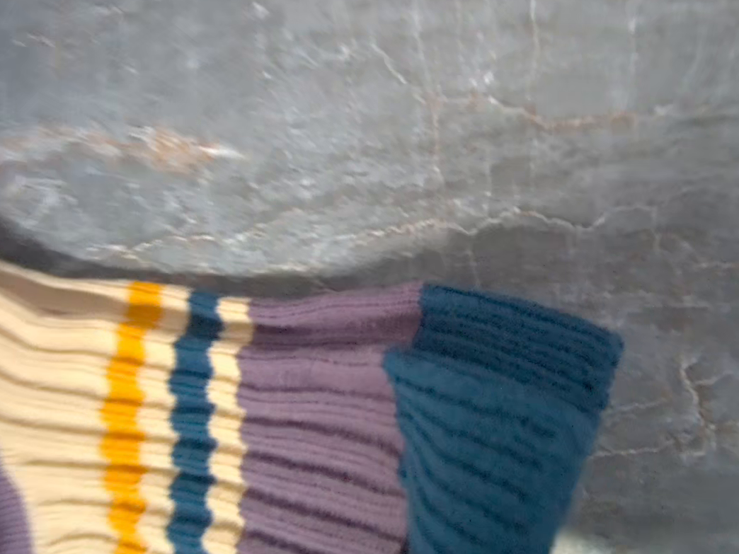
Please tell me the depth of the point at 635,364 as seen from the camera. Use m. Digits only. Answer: 0.102
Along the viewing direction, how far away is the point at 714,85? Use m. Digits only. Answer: 0.093
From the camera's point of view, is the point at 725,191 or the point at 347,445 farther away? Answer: point at 347,445
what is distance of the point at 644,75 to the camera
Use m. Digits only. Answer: 0.098
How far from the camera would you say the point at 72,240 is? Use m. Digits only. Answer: 0.165
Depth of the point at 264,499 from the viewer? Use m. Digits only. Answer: 0.132
